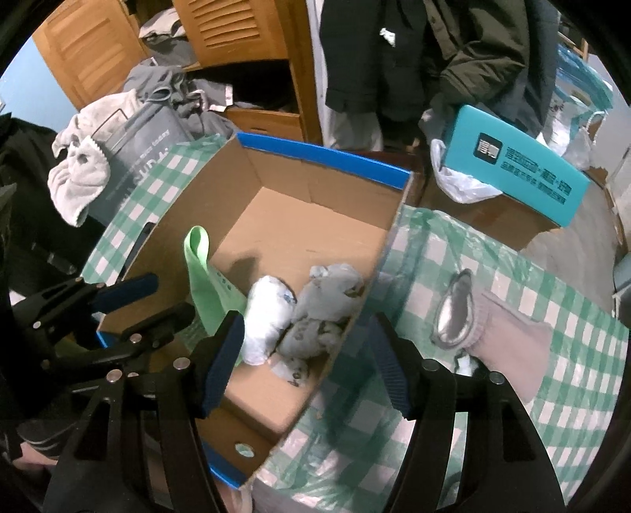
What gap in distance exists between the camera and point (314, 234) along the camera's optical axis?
0.32 m

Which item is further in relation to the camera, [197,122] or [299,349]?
[197,122]

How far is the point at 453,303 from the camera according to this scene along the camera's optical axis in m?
0.23

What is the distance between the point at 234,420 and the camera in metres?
0.22

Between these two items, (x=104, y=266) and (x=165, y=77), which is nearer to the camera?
(x=104, y=266)

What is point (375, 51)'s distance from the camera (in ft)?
1.13

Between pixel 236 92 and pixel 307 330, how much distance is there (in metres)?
0.99

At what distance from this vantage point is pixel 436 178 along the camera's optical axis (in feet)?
1.40

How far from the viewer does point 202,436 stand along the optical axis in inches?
6.17

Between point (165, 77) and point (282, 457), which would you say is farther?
point (165, 77)

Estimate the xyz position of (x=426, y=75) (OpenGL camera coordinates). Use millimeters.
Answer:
(272, 402, -383)

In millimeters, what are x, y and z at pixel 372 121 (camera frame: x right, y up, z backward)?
(215, 427, -674)

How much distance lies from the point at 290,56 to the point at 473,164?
533mm

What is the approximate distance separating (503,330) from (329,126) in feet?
2.14

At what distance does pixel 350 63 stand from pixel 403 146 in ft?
1.35

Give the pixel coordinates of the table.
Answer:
[583, 379]

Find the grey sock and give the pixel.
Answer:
(508, 339)

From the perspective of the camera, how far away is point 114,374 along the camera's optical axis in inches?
2.46

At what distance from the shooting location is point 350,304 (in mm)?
226
